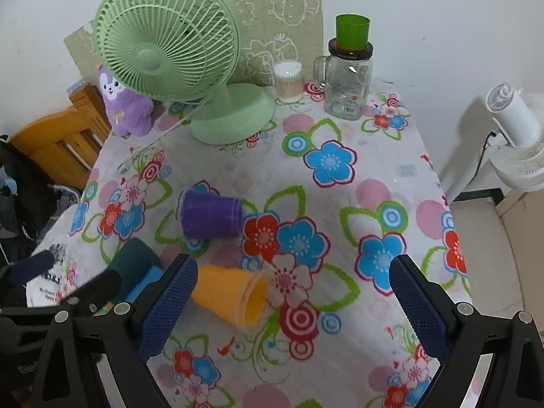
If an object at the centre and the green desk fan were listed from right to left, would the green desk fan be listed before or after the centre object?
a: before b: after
b: after
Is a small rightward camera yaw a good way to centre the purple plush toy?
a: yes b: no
b: no
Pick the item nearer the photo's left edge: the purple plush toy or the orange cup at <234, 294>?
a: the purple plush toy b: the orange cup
a: the purple plush toy
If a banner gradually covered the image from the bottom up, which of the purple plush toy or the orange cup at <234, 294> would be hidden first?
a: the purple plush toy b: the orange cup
b: the orange cup
